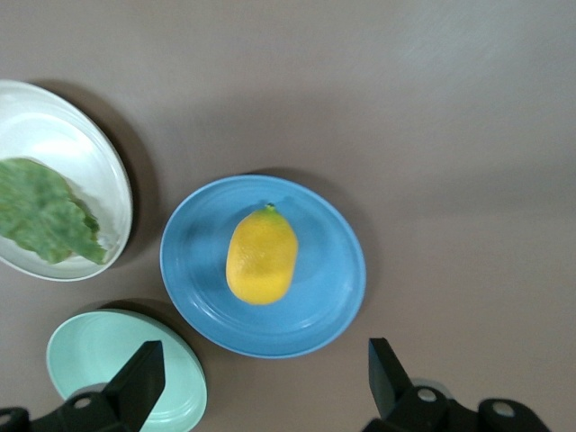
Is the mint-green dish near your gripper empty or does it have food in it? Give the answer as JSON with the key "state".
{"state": "no food is visible in it"}
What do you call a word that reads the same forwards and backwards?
A palindrome
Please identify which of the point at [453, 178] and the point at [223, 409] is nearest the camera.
I'd say the point at [453, 178].
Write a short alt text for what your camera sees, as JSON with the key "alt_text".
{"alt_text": "Overhead view of three round dishes on a plain surface, one holding a yellow fruit and another a green leaf, with dark gripper fingers at the bottom edge"}
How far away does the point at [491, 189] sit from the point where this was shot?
The point at [491, 189] sits about 305 mm away.
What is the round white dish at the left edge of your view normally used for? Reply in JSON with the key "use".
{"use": "holding or serving food"}
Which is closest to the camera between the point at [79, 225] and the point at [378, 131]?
It looks like the point at [378, 131] is nearer.
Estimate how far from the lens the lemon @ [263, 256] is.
The depth is 284 mm.
